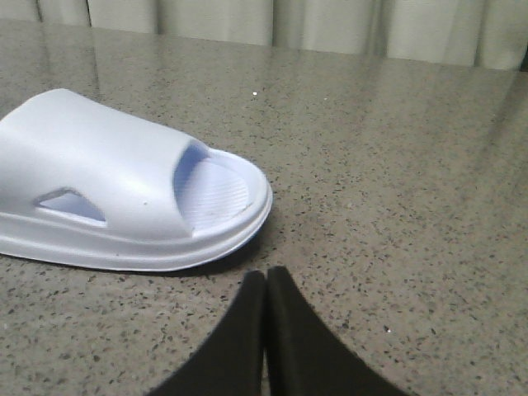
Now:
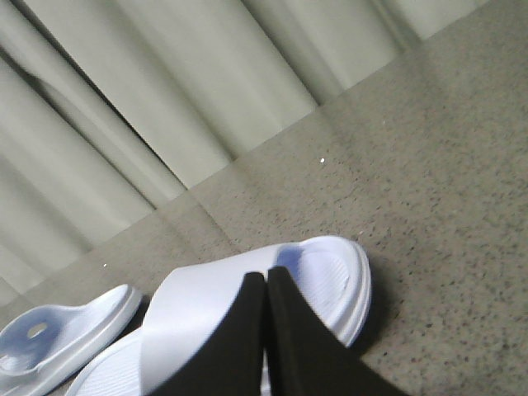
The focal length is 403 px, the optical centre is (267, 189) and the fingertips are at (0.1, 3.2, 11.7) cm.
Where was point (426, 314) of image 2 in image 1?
[290, 269]
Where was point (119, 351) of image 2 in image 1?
out of view
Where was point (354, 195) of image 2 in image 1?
[271, 140]
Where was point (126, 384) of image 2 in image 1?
out of view
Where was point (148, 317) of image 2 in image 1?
[13, 117]
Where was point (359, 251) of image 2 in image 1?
[269, 190]
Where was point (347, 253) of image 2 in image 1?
[257, 185]
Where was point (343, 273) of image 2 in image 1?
[242, 197]
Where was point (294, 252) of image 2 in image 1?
[199, 153]
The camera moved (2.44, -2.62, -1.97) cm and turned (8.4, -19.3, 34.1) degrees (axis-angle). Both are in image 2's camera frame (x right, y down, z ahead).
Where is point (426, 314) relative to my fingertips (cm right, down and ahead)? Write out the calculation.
Same point in image 1: (290, 269)
Lens distortion: small
Corrected for the turn = (290, 269) rotated by (-8.4, 19.3, -34.1) degrees = (498, 267)
Shift in x = 498 − 426 = 72 px
Pixels from centre = 498 − 267 = 231 px
Depth = (focal length × move right − pixels from centre × move ahead) / shift = (403 × 2.44 − 231 × (-1.97)) / 72 = (983.32 − (-455.07)) / 72 = 1438.39 / 72 = 20.0 cm
Right of the camera = (x − centre x) × depth / focal length = (426 − 267) × 20.0 / 403 = 7.9 cm
Down from the camera = (y − centre y) × depth / focal length = (314 − 189) × 20.0 / 403 = 6.2 cm
From the fingertips = (right, down, depth) − fingertips = (7.9, 6.2, 20.0) − (0.1, 3.2, 11.7) = (7.8, 3.0, 8.3) cm
Between the fingers? no
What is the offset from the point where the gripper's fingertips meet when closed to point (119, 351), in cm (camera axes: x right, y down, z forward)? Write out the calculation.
Same point in image 1: out of view, so can't triangulate
Estimated depth ≈ 29.6 cm
Right of the camera = (x − centre x) × depth / focal length = (119 − 267) × 29.6 / 403 = -10.9 cm
Down from the camera = (y − centre y) × depth / focal length = (351 − 189) × 29.6 / 403 = 11.9 cm
From the fingertips = (right, down, depth) − fingertips = (-10.9, 11.9, 29.6) − (0.1, 3.2, 11.7) = (-11.0, 8.7, 17.9) cm
Between the fingers? no
